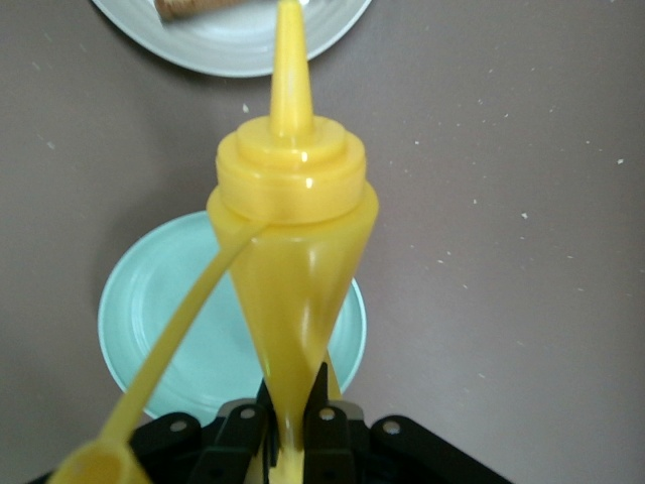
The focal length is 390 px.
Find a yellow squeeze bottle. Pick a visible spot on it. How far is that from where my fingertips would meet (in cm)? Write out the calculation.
Where the fingertips would meet: pixel (299, 385), depth ≈ 16.4 cm
Yellow squeeze bottle: pixel (289, 166), depth ≈ 9.6 cm
Forward = object depth - fingertip depth = 9.6 - 16.4 = -6.8 cm
Right of the fingertips ≈ 0.2 cm
Down from the fingertips ≈ -7.9 cm
Total distance = sqrt(forward^2 + right^2 + down^2) = sqrt((-6.8)^2 + 0.2^2 + (-7.9)^2) = 10.4 cm
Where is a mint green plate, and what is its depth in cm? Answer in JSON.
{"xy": [214, 370], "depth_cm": 32.8}
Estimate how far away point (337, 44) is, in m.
0.265
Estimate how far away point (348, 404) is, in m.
0.130
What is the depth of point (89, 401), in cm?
33.0
